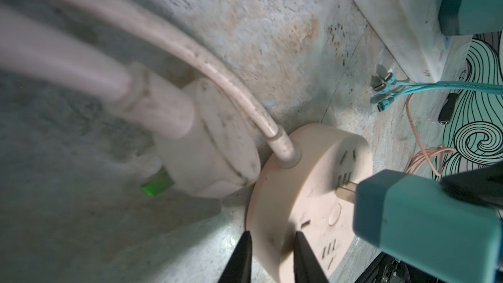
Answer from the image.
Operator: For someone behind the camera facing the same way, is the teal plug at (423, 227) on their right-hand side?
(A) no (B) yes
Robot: B
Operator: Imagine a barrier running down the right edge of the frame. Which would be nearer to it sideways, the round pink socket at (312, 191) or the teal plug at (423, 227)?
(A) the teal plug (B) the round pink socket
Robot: A
